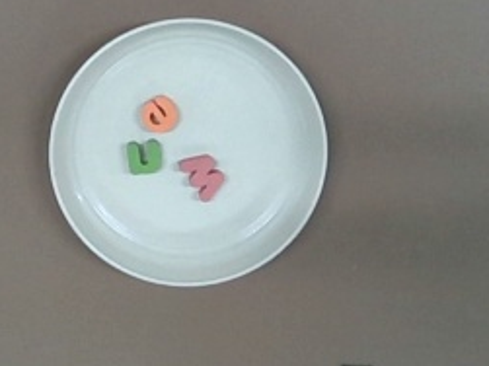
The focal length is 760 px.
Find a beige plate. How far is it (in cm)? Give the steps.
Pixel: (121, 220)
Opposite edges: (49, 153), (328, 153)
Span in pixels = 328 - 49 = 279 px
Actual span ≈ 20.0 cm
Depth = focal length * actual span / span in pixels = 760 * 20.0 / 279 = 54.5 cm
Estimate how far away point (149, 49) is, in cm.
53.8
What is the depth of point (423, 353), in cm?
59.9
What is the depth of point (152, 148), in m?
0.56
